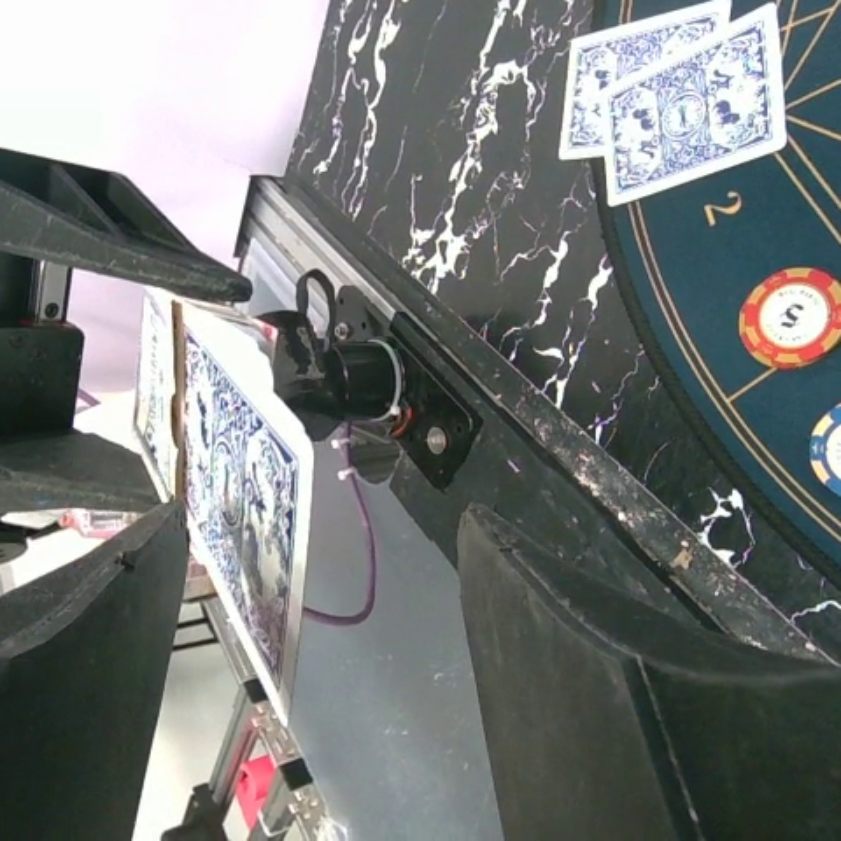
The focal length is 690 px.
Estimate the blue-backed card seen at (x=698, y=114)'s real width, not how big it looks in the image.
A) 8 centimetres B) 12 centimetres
A)
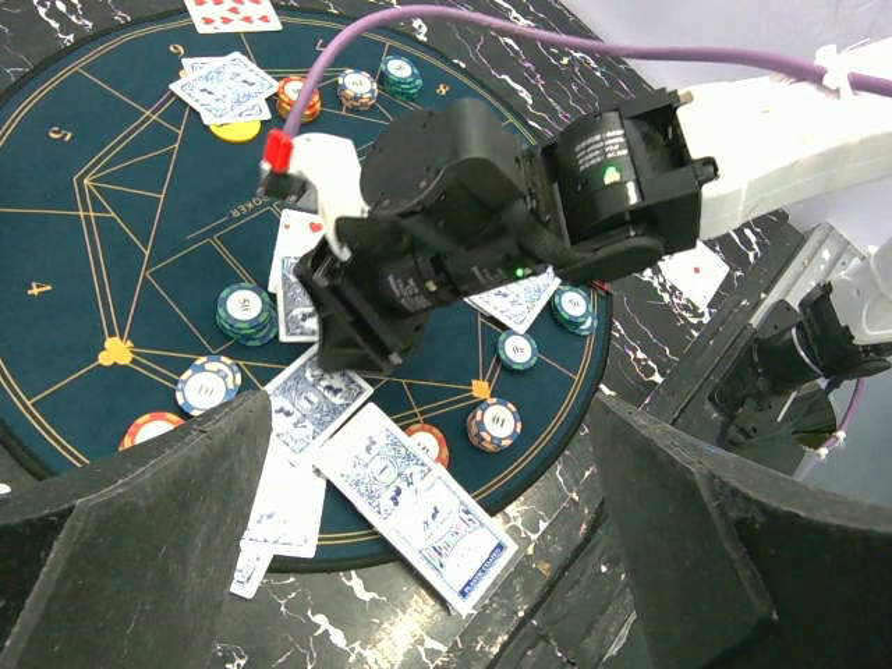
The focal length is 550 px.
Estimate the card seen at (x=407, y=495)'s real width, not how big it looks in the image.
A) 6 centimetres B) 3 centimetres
A)
